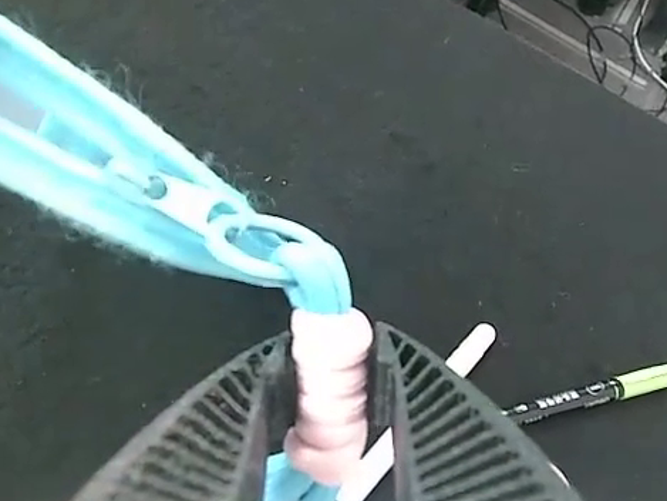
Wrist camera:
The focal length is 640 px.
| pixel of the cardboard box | Cardboard box not found. |
| lens-to-green-capped pen at pixel <592, 396> distance | 32 cm. |
| depth reading for the point at <178, 286> | 32 cm. |
| the point at <623, 468> depth (from camera) | 31 cm. |
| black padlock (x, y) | Not in this picture. |
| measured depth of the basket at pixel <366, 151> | Not in frame. |
